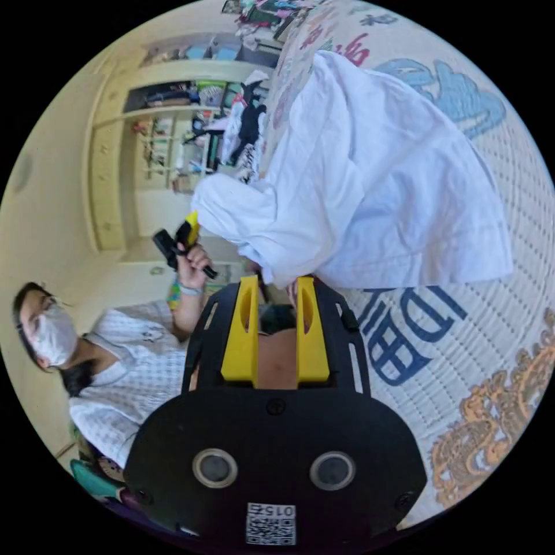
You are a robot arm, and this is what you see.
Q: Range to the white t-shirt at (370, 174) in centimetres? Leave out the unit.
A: 9.3
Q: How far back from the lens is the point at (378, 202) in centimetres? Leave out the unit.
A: 9.2
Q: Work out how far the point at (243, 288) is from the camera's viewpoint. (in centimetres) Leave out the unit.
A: 10.2
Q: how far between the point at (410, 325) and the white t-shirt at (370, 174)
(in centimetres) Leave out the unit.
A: 10.7
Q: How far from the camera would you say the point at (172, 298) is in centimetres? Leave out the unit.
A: 140.2
